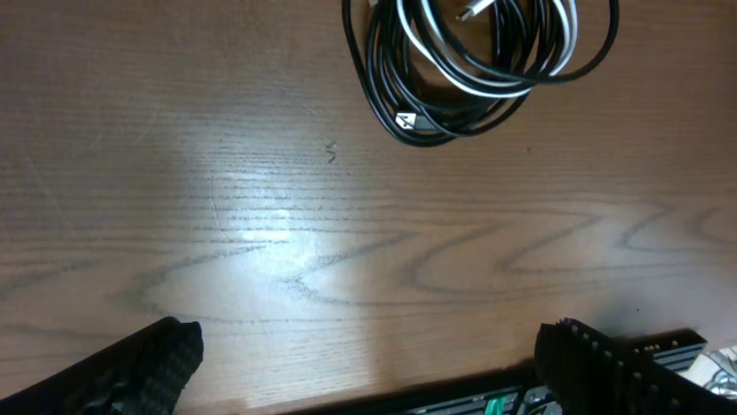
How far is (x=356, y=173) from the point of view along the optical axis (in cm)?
26.0

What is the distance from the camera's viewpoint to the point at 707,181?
371mm

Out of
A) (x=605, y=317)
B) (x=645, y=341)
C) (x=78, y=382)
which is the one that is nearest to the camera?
(x=78, y=382)

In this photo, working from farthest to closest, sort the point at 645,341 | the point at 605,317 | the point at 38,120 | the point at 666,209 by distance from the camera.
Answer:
the point at 645,341 > the point at 605,317 > the point at 666,209 > the point at 38,120

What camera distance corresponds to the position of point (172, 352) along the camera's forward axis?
0.088 m

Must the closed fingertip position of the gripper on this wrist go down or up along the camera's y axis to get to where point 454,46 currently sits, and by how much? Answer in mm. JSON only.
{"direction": "up", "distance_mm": 116}

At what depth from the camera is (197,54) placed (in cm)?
20.0

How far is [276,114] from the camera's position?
0.742 ft

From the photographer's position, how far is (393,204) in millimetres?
281

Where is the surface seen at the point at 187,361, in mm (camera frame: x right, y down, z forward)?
(-49, 40, 98)

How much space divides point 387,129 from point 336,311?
0.533ft

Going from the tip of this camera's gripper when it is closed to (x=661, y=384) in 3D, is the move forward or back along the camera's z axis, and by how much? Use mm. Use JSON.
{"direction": "back", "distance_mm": 32}

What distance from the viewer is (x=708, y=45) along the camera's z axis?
291mm

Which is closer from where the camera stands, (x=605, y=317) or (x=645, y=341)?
(x=605, y=317)

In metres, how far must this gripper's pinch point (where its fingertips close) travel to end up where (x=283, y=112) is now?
0.169

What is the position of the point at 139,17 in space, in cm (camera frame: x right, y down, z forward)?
(-11.6, -9.5, 18.5)

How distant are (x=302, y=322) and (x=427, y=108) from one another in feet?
0.656

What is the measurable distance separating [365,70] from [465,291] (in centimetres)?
22.3

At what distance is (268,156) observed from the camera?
0.237 m

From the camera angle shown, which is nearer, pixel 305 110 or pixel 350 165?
pixel 305 110

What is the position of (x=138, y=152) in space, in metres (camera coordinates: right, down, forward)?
(-0.135, -0.032, 0.215)

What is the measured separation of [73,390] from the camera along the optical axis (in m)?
0.061

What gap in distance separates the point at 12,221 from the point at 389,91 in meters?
0.234

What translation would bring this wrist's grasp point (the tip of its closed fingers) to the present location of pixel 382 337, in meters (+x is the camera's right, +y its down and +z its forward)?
(0.012, 0.087, 0.254)

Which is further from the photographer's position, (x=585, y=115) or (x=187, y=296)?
(x=585, y=115)

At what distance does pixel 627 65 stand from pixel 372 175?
0.688 ft

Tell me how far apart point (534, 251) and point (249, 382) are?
28.6 centimetres
